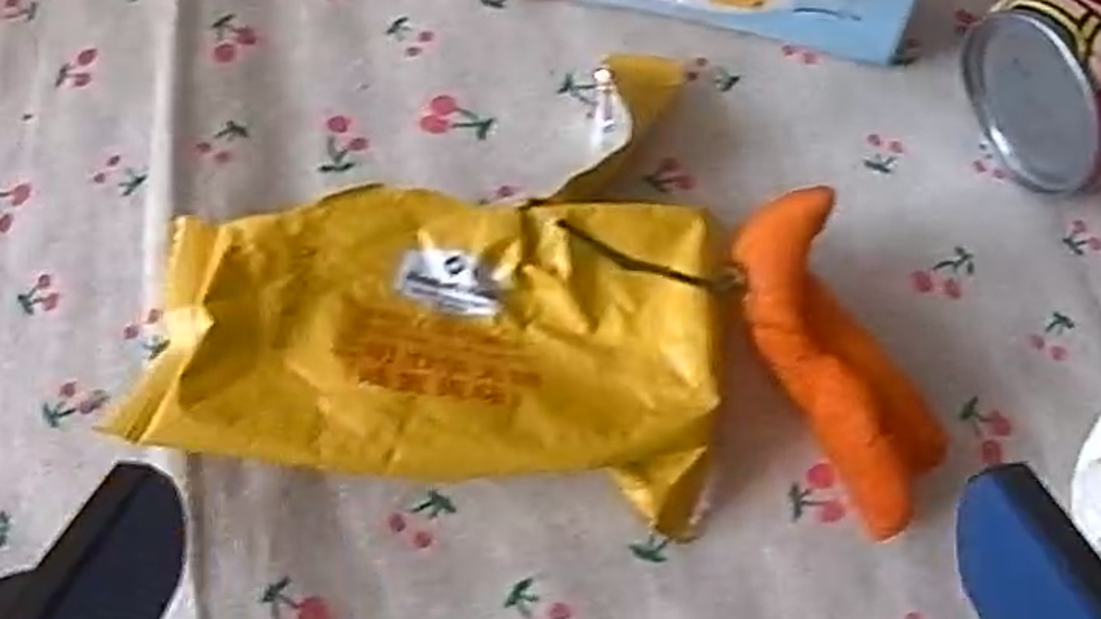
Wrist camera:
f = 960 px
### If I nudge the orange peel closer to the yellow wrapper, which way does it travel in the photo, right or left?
Left.

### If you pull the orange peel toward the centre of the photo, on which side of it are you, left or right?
Left.

